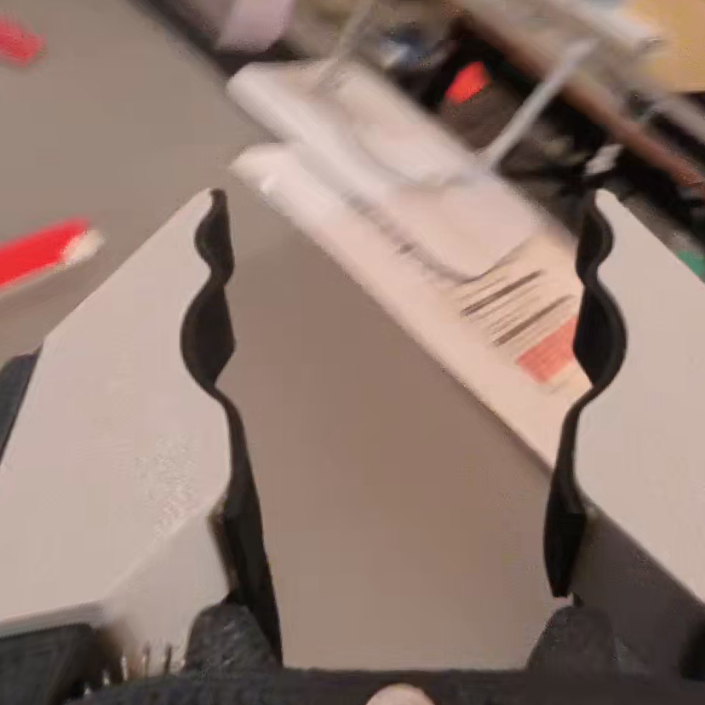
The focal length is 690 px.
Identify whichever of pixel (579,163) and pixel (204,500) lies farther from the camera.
pixel (579,163)

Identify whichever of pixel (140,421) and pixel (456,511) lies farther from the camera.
pixel (456,511)

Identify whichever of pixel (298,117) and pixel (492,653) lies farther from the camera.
pixel (298,117)

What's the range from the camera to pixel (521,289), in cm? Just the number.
45.8

